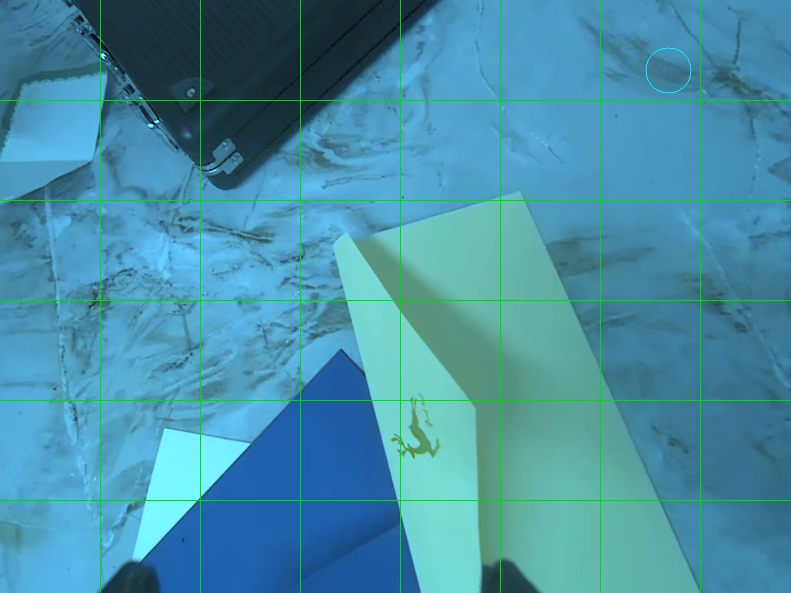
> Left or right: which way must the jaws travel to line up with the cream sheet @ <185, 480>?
left
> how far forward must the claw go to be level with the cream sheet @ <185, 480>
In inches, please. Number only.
6.5
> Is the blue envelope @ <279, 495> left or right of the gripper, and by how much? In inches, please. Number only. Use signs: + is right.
-0.9
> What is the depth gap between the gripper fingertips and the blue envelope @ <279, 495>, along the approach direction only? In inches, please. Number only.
5.7
